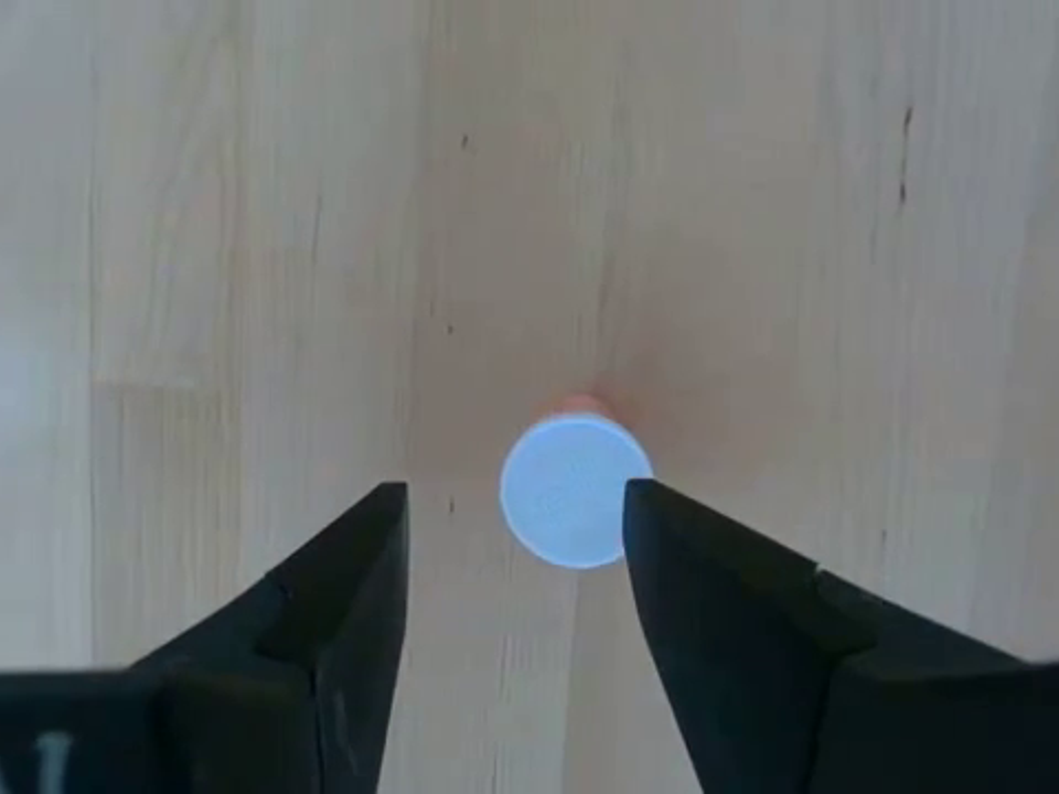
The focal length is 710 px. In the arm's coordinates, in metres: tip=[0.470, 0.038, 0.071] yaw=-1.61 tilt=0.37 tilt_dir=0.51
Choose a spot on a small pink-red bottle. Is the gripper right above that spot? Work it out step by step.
Small pink-red bottle: pixel (574, 488)
Spot straight below the gripper: (530, 499)
Offset right in the image ≈ 0.007 m
Offset up in the image ≈ 0.002 m
Image right, in the arm's axes = (cos(yaw), sin(yaw)) = (cos(-1.61), sin(-1.61)) = (-0.039, -0.999)
Image up, in the arm's axes = (-sin(yaw), cos(yaw)) = (0.999, -0.039)
Move = offset right × image right + offset up × image up = 0.007 × (-0.039, -0.999) + 0.002 × (0.999, -0.039) = (0.002, -0.007) m
Target = tip + move = (0.470, 0.038) + (0.002, -0.007) = (0.472, 0.031) m
Length of the move = √(0.002² + (-0.007)²) = 0.007 m
Lined up (within 0.02 m)? 0.007 < 0.02, so yes
